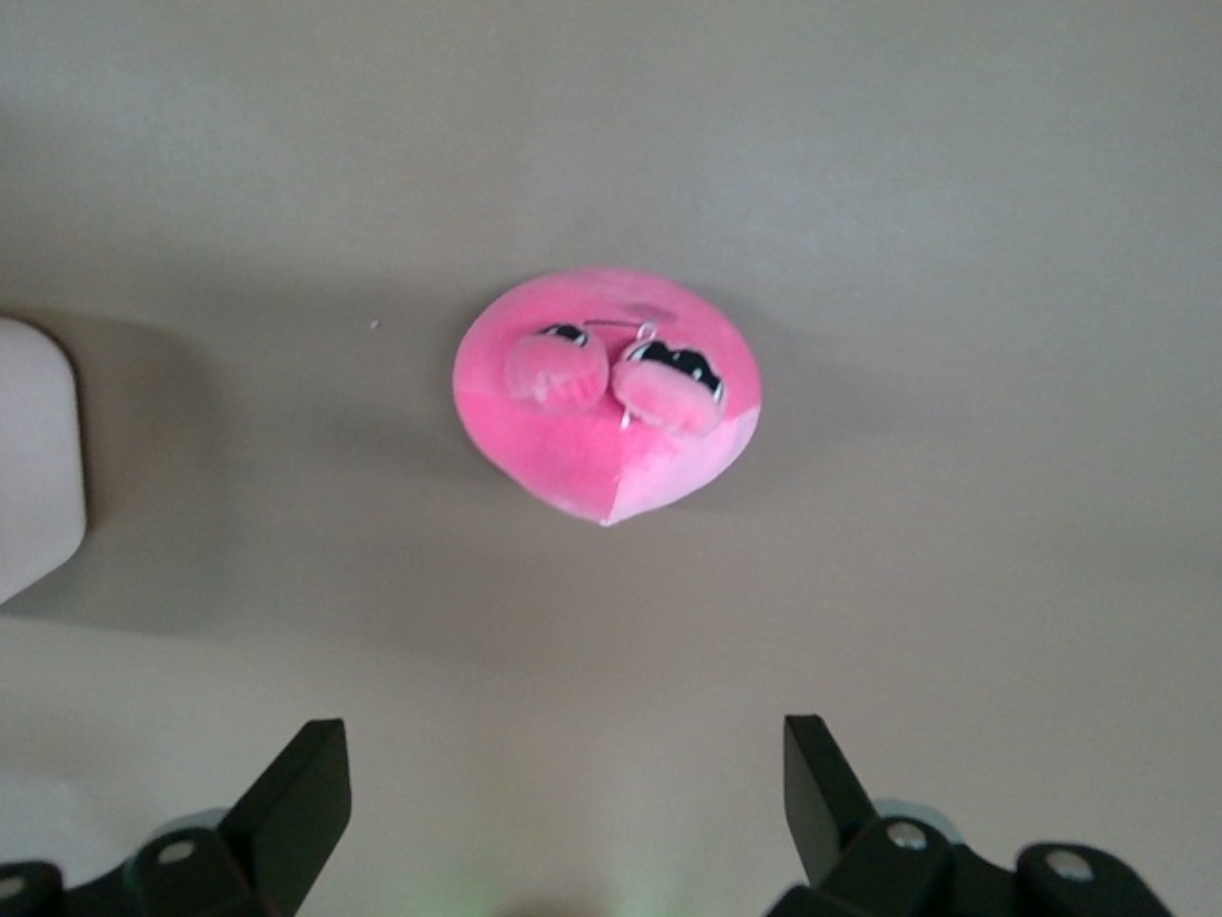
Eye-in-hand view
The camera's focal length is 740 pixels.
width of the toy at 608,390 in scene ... 0.16 metres.
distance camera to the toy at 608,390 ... 0.37 metres.
